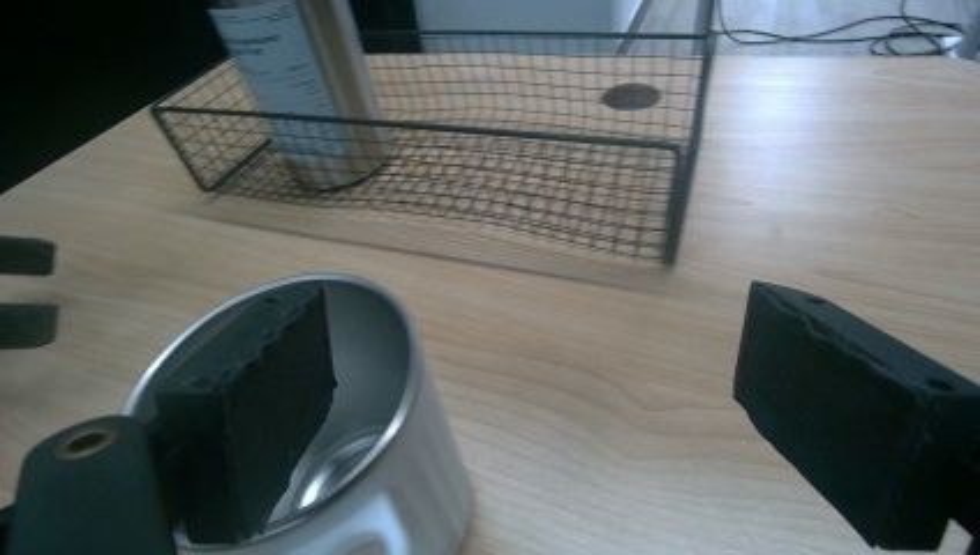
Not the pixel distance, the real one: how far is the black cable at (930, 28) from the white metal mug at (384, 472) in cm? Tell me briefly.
Looks like 235.9 cm.
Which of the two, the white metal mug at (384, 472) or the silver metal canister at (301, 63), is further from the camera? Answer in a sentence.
The silver metal canister is further.
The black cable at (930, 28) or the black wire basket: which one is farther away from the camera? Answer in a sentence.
My answer is the black cable.
